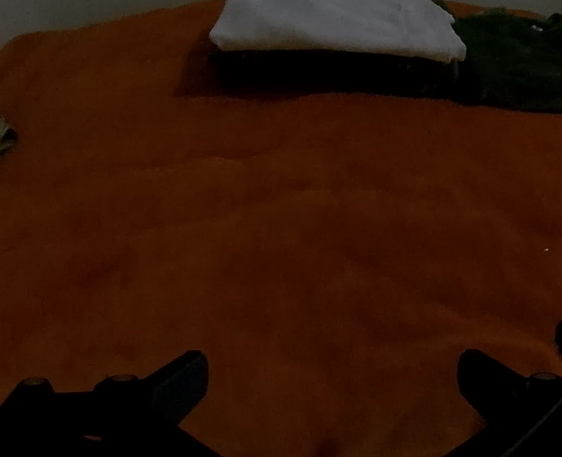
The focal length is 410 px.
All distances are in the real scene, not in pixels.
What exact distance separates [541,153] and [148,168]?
1.632ft

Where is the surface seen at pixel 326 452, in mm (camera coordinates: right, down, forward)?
(28, 157, 256)

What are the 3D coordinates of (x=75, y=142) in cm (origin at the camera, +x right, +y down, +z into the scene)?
(-30.5, -12.9, 54.1)

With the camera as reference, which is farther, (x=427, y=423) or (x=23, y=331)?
(x=23, y=331)

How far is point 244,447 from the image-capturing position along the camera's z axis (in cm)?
26.4

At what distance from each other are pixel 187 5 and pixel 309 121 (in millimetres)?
520

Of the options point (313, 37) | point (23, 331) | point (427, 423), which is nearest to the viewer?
point (427, 423)

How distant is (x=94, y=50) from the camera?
72.7 centimetres

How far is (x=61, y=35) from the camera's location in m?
0.797

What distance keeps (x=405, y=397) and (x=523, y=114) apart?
17.78 inches

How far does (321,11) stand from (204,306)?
0.402 metres

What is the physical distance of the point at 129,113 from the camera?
0.568 m

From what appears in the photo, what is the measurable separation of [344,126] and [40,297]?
1.324 feet

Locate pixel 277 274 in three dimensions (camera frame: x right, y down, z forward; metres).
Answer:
(-0.003, 0.040, 0.364)

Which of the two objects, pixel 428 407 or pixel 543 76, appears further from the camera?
pixel 543 76

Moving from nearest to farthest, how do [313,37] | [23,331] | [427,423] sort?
[427,423] < [23,331] < [313,37]

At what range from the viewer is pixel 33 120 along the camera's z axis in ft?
1.985

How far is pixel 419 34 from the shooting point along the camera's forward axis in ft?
1.582

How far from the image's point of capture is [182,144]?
1.654ft

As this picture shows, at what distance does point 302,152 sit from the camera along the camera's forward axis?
47.3 centimetres

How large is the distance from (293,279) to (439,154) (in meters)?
0.240

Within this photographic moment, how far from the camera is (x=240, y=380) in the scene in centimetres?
30.0

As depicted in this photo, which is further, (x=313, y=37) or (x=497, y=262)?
(x=313, y=37)
